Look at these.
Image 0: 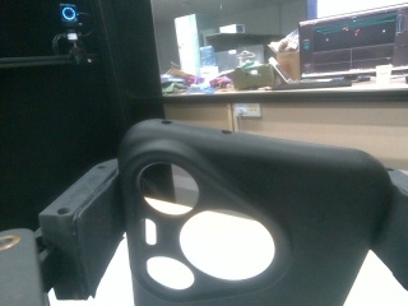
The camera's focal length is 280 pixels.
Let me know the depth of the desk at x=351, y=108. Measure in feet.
4.6 feet.
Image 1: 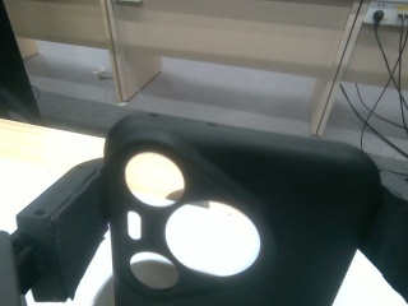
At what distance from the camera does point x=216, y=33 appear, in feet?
4.5 feet.
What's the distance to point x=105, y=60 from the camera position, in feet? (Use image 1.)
7.1 feet.
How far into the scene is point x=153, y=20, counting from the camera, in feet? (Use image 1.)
4.6 feet.
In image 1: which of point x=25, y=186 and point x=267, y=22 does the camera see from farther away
Point x=267, y=22.
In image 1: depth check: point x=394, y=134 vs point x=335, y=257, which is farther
Point x=394, y=134.
